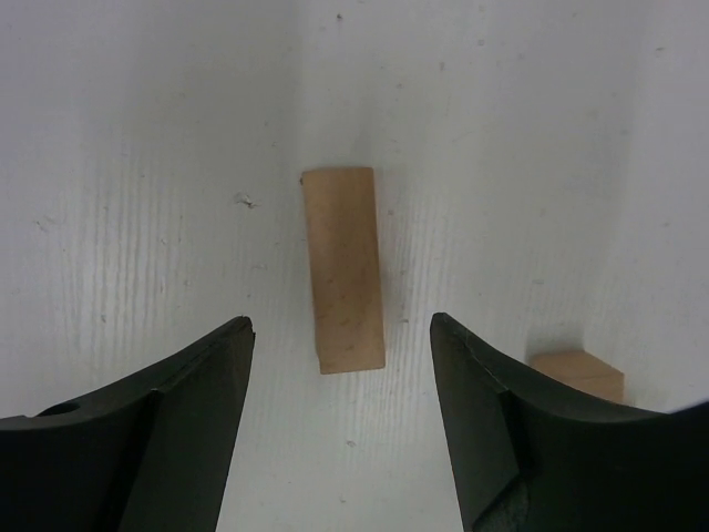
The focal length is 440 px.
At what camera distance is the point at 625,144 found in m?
0.204

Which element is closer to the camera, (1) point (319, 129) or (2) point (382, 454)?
(1) point (319, 129)

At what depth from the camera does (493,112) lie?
0.195 metres

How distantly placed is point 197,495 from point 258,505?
0.140 m

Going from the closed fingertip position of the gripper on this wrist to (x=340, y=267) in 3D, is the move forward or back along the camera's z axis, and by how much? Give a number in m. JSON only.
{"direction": "forward", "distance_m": 0.038}

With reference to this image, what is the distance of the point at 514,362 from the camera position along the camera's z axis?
0.099 metres

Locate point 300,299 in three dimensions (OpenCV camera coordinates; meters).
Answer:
(-0.026, 0.014, 0.203)

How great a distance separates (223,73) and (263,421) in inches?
6.26

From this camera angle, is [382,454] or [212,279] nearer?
[212,279]

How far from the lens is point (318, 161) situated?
0.631 ft

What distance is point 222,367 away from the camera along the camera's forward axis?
0.116 meters

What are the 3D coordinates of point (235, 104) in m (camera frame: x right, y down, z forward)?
(-0.051, -0.070, 0.185)

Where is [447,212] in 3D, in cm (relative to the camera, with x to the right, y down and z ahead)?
(4.2, -2.6, 20.2)

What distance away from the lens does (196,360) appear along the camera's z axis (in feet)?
0.335

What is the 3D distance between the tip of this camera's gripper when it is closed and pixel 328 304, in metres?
0.041

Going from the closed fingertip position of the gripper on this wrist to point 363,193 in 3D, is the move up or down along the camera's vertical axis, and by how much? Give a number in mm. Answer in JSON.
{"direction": "up", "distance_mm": 51}

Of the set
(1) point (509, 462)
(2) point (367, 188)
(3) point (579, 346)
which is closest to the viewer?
(1) point (509, 462)

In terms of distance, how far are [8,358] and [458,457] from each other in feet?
0.660

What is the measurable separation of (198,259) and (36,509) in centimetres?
14.8

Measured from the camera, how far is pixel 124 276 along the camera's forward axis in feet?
0.635

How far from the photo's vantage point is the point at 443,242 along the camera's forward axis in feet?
0.669

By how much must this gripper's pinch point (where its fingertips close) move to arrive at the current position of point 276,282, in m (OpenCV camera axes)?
(-0.031, -0.013, 0.051)

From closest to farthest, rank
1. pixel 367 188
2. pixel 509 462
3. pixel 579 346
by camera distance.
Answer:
1. pixel 509 462
2. pixel 367 188
3. pixel 579 346

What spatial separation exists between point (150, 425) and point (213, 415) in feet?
0.110

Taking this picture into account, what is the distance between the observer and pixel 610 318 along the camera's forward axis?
21.9 cm

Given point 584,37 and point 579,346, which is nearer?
point 584,37

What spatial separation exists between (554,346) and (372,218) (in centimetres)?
11.6
